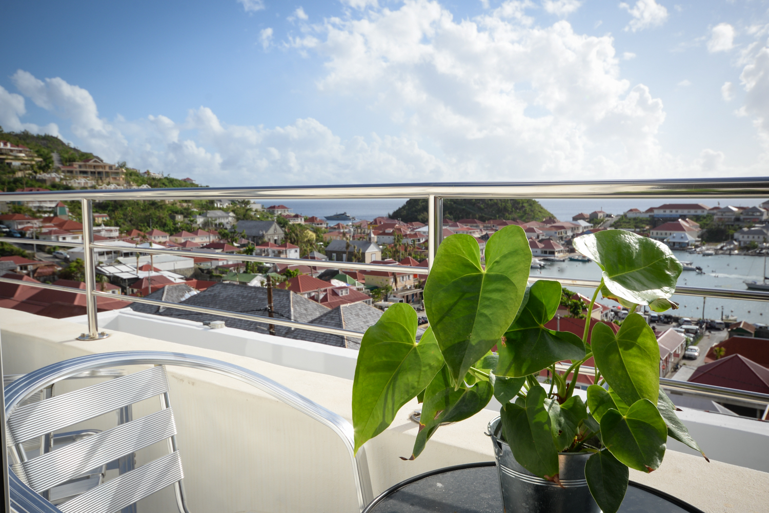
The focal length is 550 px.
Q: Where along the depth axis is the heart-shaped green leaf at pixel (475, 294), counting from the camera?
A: The range from the camera to the heart-shaped green leaf at pixel (475, 294) is 707 millimetres.
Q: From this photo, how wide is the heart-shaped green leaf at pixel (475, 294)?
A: The heart-shaped green leaf at pixel (475, 294) measures 121 millimetres across.
